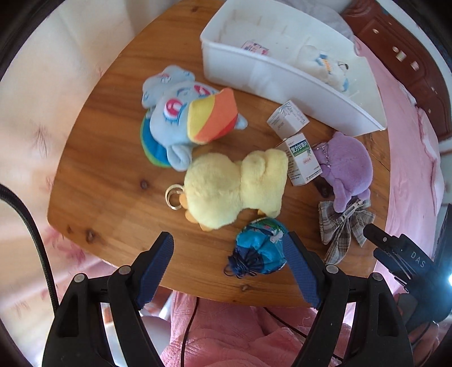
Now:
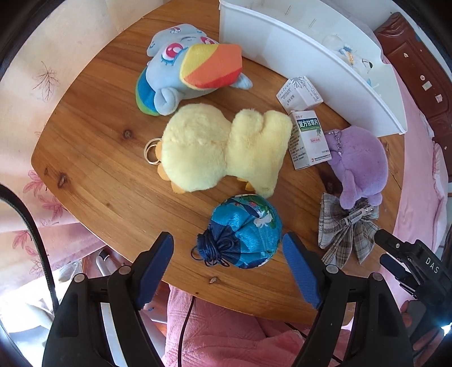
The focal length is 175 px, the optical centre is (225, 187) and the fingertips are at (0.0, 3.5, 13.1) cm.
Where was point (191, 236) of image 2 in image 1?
[222, 259]
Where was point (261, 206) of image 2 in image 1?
[273, 226]
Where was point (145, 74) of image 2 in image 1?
[147, 128]
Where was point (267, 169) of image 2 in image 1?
[273, 198]
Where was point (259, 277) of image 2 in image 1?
[280, 277]
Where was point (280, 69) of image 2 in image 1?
[266, 94]
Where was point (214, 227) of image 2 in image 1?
[241, 250]
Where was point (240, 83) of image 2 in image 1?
[238, 126]
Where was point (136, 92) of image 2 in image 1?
[144, 146]
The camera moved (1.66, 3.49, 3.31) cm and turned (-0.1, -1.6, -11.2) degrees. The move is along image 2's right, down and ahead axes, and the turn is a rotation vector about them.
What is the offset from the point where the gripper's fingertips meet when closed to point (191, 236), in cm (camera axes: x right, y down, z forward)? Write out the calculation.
Match in image 1: (222, 259)
Lens distortion: small
With the camera's turn undone = (222, 259) rotated by (0.1, 1.6, 11.2) degrees = (213, 257)
Shift in x = 213 - 191 = 22 px
Pixels from centre = 213 - 225 = -12 px
Depth = (focal length · move right - pixels from centre · move ahead) / shift = (175 · 1.66 - (-12) · 3.31) / 22 = (290.5 - (-39.72)) / 22 = 330.22 / 22 = 15.0 cm
Right of the camera ≈ -3.0 cm
Down from the camera ≈ 4.4 cm
From the fingertips = (right, down, depth) - fingertips = (-3.0, 4.4, 15.0) - (0.0, 3.5, 13.1) = (-3.0, 0.9, 1.9) cm
Between the fingers? no
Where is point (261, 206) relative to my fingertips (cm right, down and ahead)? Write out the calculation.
Match in image 1: (273, 226)
Lens distortion: too large to triangulate
Depth ≈ 13.7 cm
Right of the camera = (x - centre x) · depth / focal length = (261 - 225) · 13.7 / 175 = 2.8 cm
Down from the camera = (y - centre y) · depth / focal length = (206 - 187) · 13.7 / 175 = 1.5 cm
From the fingertips = (right, down, depth) - fingertips = (2.8, 1.5, 13.7) - (0.0, 3.5, 13.1) = (2.8, -2.0, 0.6) cm
Between the fingers? maybe
